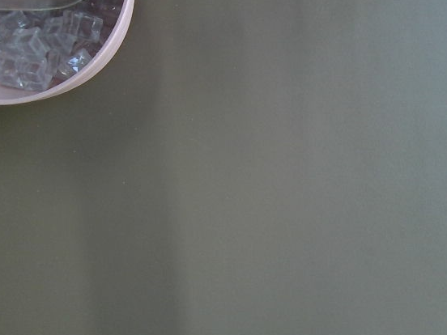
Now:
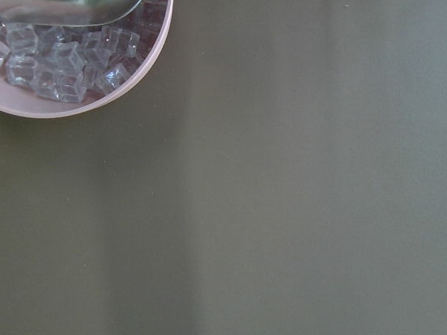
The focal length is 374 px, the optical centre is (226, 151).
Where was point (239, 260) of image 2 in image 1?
[214, 247]
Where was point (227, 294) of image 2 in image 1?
[203, 283]
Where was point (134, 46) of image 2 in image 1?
[98, 31]
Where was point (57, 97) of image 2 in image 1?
[20, 85]
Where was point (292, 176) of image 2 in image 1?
[265, 162]
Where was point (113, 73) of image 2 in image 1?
[77, 58]
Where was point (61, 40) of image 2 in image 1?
[22, 26]
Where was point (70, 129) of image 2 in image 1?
[38, 120]
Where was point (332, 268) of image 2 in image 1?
[307, 253]
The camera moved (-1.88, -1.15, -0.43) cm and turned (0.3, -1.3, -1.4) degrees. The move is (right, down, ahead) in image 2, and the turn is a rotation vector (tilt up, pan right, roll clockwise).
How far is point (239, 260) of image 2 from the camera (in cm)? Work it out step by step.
Same point in image 1: (214, 247)
Lens distortion: small
With the camera's turn undone = (214, 247) rotated by (-0.3, 1.3, 1.4) degrees = (220, 249)
Parallax in x = 220 - 239 = -19 px
Pixels from centre = 220 - 226 = -6 px
Depth = (focal length · move right - pixels from centre · move ahead) / parallax = (374 · (-1.88) - (-6) · (-0.43)) / (-19) = (-703.12 - 2.58) / (-19) = -705.7 / (-19) = 37.1 cm
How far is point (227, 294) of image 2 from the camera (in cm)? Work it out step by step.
Same point in image 1: (203, 283)
Lens distortion: small
With the camera's turn undone = (203, 283) rotated by (-0.3, 1.3, 1.4) degrees = (208, 285)
Parallax in x = 208 - 227 = -19 px
Pixels from centre = 208 - 226 = -18 px
Depth = (focal length · move right - pixels from centre · move ahead) / parallax = (374 · (-1.88) - (-18) · (-0.43)) / (-19) = (-703.12 - 7.74) / (-19) = -710.86 / (-19) = 37.4 cm
